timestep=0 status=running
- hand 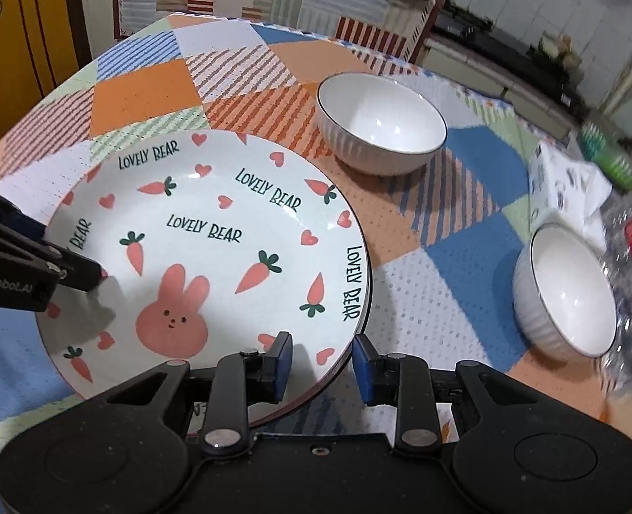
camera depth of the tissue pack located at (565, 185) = 0.29 m
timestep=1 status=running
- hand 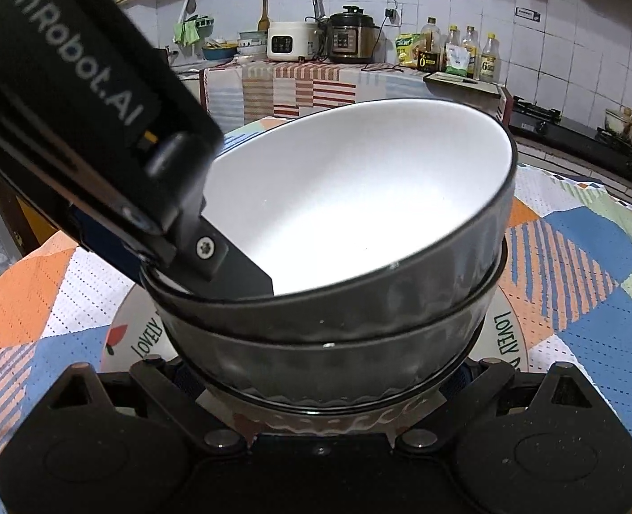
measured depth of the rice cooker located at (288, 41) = 1.32 m
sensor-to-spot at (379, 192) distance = 0.13 m
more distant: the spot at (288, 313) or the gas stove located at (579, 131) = The gas stove located at (579, 131)
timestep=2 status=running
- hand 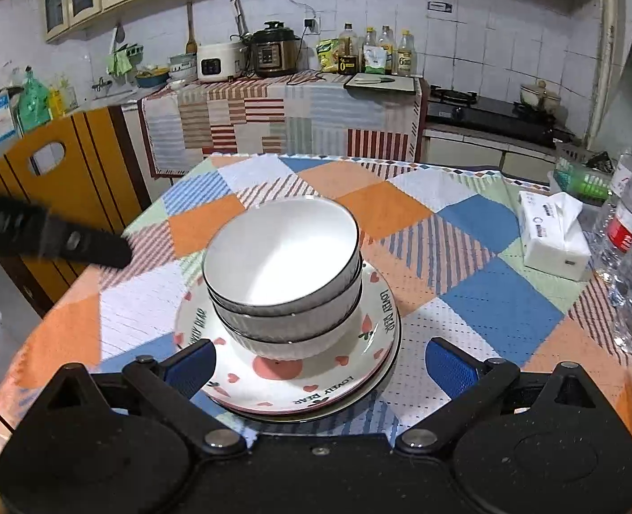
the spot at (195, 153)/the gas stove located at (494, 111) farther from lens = The spot at (195, 153)
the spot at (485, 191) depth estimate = 0.55 m
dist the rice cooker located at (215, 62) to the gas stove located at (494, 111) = 1.33 m
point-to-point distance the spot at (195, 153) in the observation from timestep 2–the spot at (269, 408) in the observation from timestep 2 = 1.60 m
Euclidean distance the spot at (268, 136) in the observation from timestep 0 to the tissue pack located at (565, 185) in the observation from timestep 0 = 0.33 m
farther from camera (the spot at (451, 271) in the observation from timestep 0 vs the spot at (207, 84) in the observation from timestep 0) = The spot at (207, 84) in the observation from timestep 0
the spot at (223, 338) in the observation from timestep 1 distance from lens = 0.06 m
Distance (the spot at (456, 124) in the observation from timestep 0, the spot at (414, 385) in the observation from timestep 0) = 0.41 m
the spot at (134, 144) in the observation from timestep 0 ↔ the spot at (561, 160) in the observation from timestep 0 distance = 0.45 m
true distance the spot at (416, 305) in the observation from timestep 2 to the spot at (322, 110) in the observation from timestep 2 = 1.15 m
